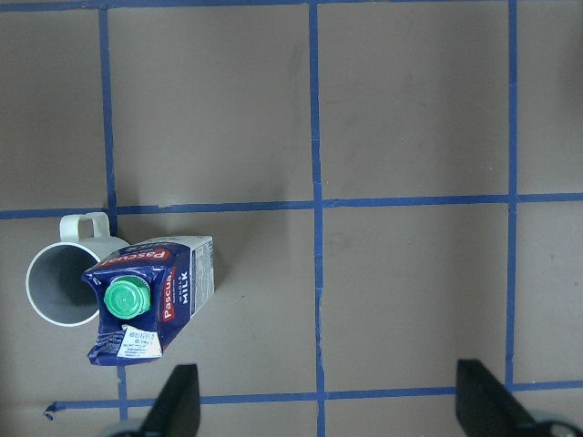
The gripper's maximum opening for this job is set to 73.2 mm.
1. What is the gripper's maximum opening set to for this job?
The gripper's maximum opening is set to 73.2 mm.
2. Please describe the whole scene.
A white mug and a dark blue carton with a green cap sit close together on the left side of a flat grey-beige surface. Blue tape lines divide the surface into a grid, and most of the cells are empty. Dark, blurry gripper fingers show at the bottom edge.
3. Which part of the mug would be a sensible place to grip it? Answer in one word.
Handle
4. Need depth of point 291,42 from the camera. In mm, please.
494 mm.
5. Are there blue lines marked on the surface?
Yes, blue lines form a grid across the surface.
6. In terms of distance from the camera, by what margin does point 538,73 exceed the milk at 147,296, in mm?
188 mm.
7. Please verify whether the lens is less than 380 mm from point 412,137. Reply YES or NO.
NO.
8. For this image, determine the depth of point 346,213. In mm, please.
511 mm.
